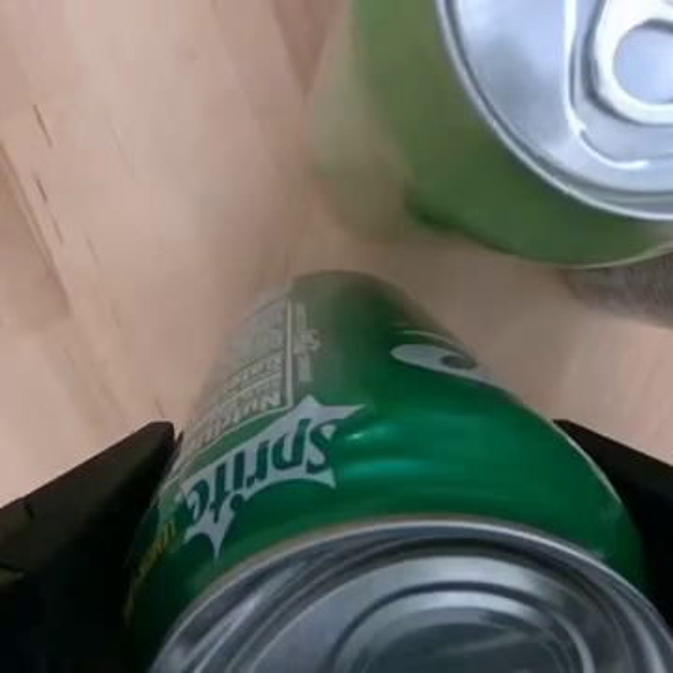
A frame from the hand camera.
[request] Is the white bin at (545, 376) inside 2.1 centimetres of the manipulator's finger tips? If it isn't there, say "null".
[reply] null
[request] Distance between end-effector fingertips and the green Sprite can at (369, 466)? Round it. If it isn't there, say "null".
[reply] Approx. 5 centimetres.
